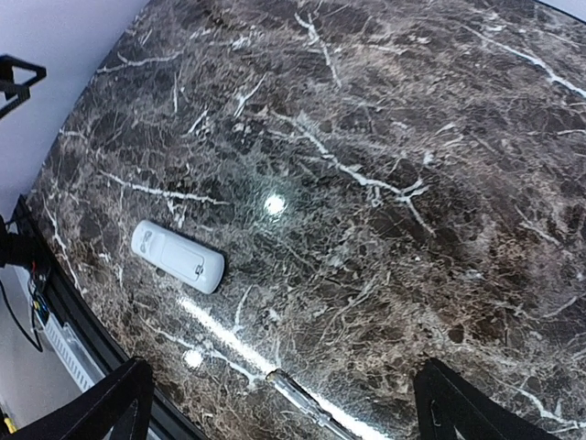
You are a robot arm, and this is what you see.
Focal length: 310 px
How far ahead of the fingertips, in the direction they point, is the white remote control (cm)? Reply in plain English. -> Close to 21.6 cm.
You're trying to reach the white remote control. Move left or right? Reply in plain English. -> Left, judging by the image.
